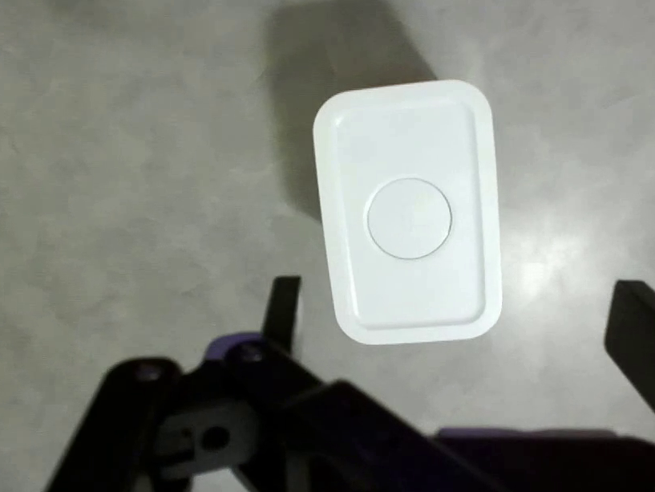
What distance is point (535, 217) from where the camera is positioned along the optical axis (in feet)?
1.667

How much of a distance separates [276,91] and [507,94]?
19.6 cm

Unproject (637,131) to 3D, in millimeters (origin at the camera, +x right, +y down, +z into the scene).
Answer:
(258, -95, 476)

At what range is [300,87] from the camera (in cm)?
50.4

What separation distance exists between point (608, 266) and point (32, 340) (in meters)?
0.561

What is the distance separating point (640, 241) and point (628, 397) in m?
0.152

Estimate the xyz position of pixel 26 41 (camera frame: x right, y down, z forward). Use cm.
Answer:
(-26.3, -18.0, 52.4)

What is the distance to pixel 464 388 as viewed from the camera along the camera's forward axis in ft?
1.855

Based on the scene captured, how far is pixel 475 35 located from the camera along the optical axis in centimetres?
47.3

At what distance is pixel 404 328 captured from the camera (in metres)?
0.377

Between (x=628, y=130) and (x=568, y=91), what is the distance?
0.060m

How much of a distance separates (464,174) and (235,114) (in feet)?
0.823

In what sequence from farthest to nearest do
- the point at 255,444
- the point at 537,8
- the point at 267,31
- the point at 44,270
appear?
the point at 44,270 > the point at 267,31 > the point at 537,8 > the point at 255,444

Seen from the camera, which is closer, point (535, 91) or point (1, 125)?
point (535, 91)

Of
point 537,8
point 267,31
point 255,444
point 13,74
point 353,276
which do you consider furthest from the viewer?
point 13,74

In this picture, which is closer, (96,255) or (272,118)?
(272,118)

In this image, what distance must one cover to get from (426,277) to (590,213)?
22.1 centimetres

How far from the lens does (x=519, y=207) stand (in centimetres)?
50.7

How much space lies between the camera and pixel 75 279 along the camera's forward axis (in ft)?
1.923

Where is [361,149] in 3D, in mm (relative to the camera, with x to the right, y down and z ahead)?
(20, -57, 345)

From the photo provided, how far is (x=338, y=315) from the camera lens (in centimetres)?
37.8

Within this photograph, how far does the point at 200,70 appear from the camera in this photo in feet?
1.679
